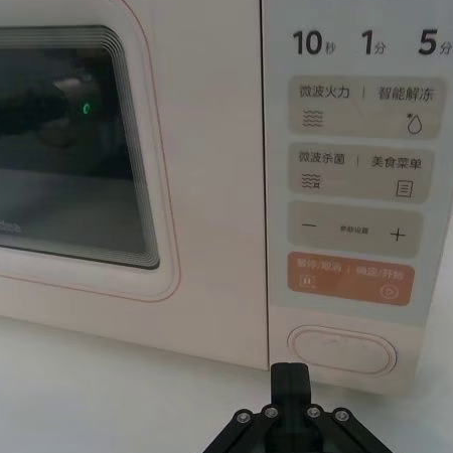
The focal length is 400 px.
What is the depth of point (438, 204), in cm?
16.3
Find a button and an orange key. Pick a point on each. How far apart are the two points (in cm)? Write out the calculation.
Button: pixel (340, 349), depth ≈ 21.2 cm
Orange key: pixel (350, 278), depth ≈ 18.9 cm
Offset in the image plane ≈ 4.0 cm
Depth offset = 21.2 − 18.9 = 2.3 cm
Distance = √(offset in the image plane² + depth offset²) = √(4.0² + 2.3²) = 4.6 cm
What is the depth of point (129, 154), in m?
0.20
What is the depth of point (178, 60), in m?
0.16
